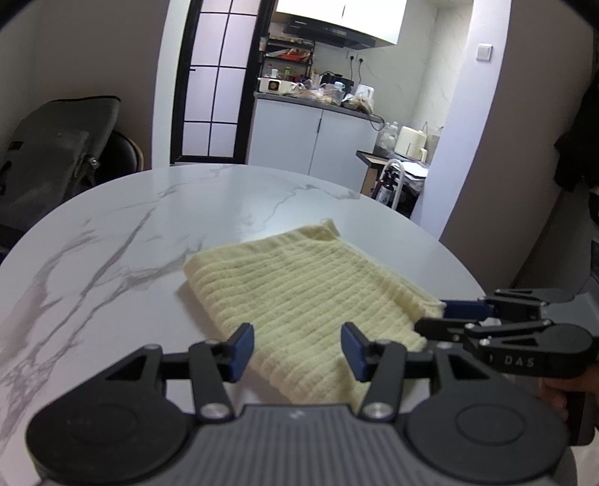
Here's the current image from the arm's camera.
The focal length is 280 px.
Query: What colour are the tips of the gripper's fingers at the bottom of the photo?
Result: The tips of the gripper's fingers are dark blue.
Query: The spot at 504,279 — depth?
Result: ~1.40 metres
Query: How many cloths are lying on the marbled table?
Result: There is one cloth lying on the marbled table.
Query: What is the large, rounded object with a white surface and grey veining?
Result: It is a table with a marble-patterned top.
